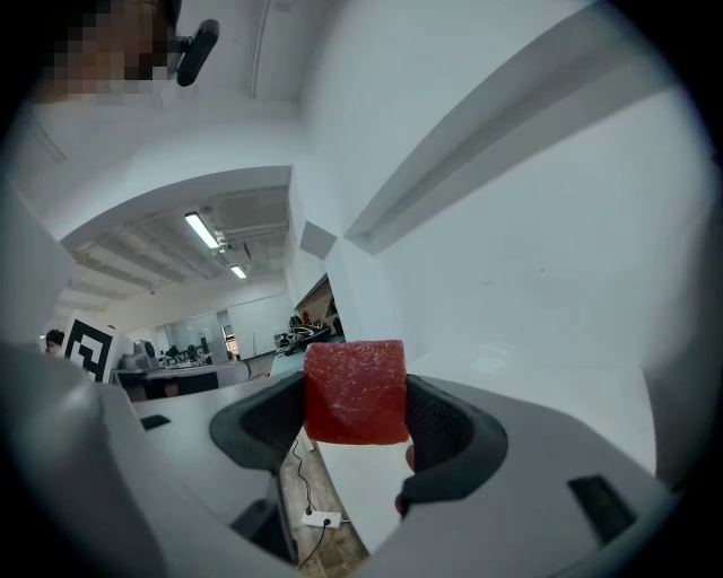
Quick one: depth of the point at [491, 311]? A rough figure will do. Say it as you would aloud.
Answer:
forty-six centimetres
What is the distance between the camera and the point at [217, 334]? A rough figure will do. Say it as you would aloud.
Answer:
four hundred sixty-four centimetres
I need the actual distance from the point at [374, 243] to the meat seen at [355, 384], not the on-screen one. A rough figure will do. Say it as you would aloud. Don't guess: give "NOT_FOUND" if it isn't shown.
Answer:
ninety-two centimetres
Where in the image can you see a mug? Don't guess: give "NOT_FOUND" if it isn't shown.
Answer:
NOT_FOUND
